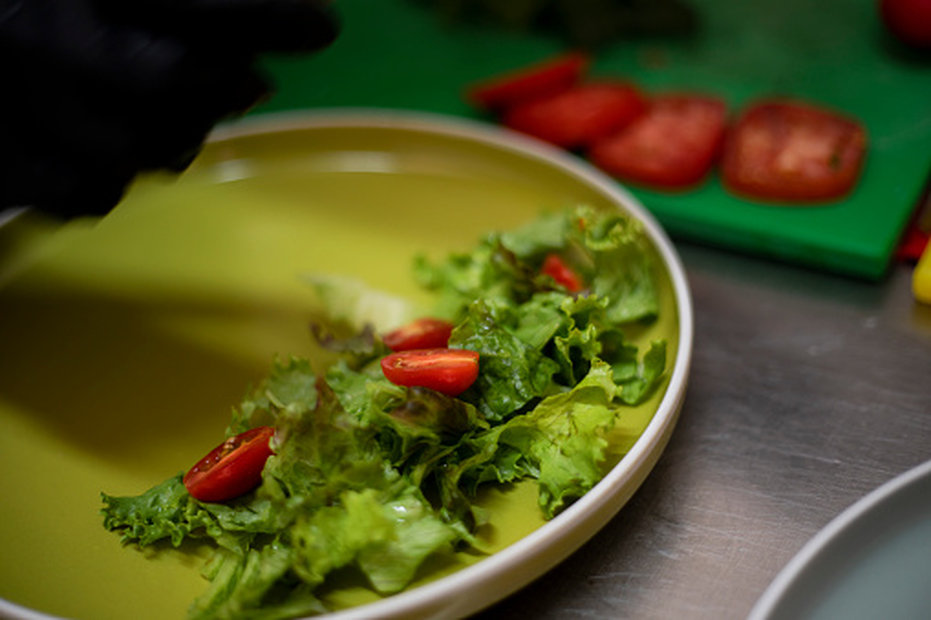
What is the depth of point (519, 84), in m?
0.659
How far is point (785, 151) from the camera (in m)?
0.606
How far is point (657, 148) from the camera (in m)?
0.621
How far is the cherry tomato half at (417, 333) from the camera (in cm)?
51.8
